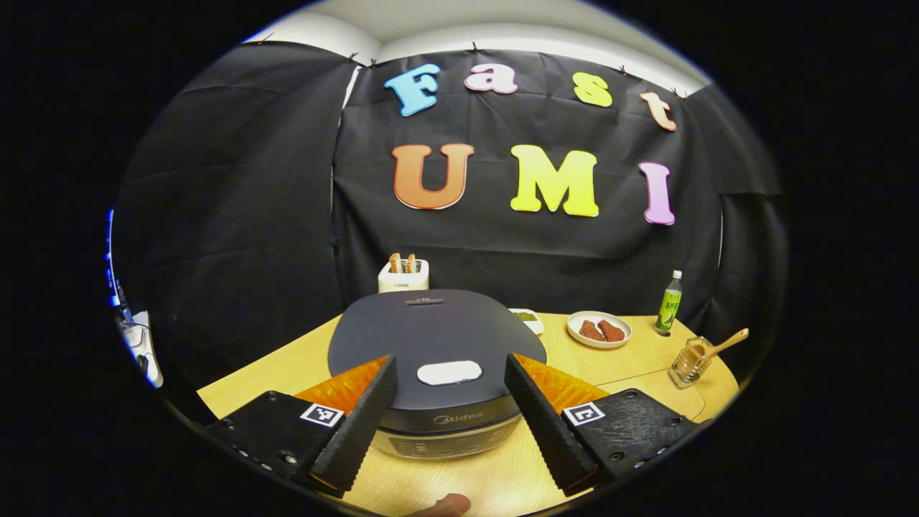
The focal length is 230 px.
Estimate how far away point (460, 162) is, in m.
0.746
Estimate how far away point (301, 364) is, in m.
0.327
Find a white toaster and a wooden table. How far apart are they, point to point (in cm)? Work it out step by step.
White toaster: pixel (403, 280), depth ≈ 51.0 cm
Wooden table: pixel (632, 362), depth ≈ 32.8 cm
Difference in the image plane ≈ 52.7 cm
Depth difference = 51.0 - 32.8 = 18.2 cm
Straight-line distance = sqrt(difference in the image plane^2 + depth difference^2) = sqrt(52.7^2 + 18.2^2) = 55.8 cm
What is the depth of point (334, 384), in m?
0.093
